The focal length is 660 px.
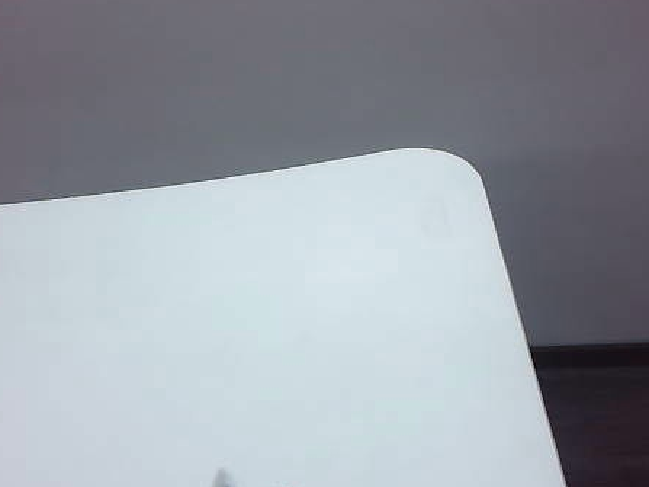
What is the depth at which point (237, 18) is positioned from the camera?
736 mm

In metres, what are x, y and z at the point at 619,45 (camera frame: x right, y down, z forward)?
(0.329, -0.220, 0.736)

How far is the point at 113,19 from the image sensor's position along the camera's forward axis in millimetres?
746

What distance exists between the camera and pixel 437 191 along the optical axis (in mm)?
436

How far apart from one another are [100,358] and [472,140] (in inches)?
23.09

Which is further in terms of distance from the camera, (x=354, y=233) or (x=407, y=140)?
(x=407, y=140)

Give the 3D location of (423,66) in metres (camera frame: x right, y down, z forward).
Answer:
(0.114, -0.205, 0.762)

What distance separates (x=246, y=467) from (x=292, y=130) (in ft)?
1.893

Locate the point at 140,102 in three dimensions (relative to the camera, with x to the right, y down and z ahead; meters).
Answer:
(-0.225, -0.172, 0.813)

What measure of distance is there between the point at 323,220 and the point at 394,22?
38.8 centimetres

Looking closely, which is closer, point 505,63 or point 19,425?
point 19,425

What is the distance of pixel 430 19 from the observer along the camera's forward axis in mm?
727

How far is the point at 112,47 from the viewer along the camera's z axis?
769 millimetres

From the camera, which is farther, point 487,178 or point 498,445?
point 487,178

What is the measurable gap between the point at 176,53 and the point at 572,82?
46.1 centimetres

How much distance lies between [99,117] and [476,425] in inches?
26.65

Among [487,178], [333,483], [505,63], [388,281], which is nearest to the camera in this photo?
[333,483]

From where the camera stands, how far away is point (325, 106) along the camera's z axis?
802mm

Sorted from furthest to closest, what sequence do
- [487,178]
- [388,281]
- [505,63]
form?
[487,178] → [505,63] → [388,281]

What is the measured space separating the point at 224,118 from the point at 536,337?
61.0 cm

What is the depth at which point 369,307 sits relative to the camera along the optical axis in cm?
36.7

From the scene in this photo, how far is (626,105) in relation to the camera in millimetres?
784

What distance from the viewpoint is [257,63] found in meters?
0.770
